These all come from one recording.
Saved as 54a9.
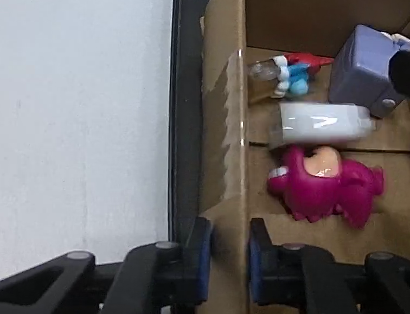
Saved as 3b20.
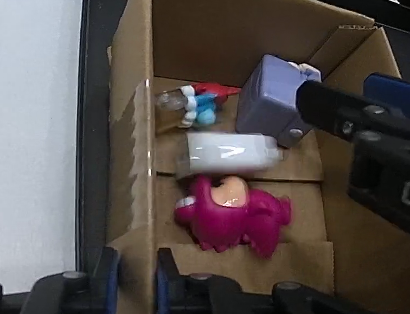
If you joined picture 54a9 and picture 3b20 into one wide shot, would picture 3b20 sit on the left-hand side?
no
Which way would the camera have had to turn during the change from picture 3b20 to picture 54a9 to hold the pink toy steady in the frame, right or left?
right
